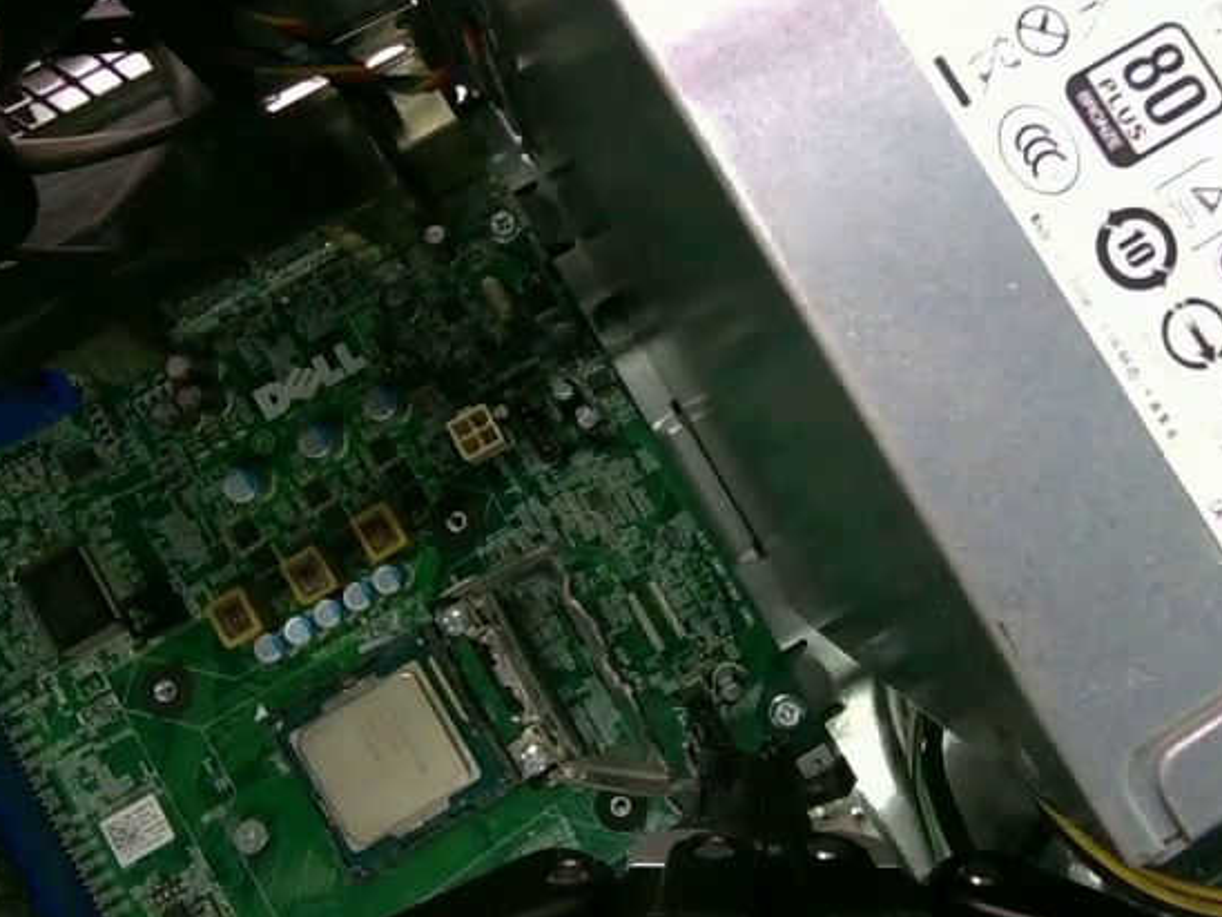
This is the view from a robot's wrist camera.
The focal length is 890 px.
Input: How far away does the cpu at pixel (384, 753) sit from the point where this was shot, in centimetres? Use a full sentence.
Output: Relative to the camera, the cpu at pixel (384, 753) sits at a depth of 19.4 cm.
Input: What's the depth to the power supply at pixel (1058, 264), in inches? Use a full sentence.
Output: The camera is separated from the power supply at pixel (1058, 264) by 2.8 in.
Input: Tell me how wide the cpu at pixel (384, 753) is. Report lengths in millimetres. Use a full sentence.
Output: The physical width of the cpu at pixel (384, 753) comes out to 31 mm.
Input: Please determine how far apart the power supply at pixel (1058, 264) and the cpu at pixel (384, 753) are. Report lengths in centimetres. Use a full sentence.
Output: The Euclidean distance from the power supply at pixel (1058, 264) to the cpu at pixel (384, 753) measures 17.9 cm.
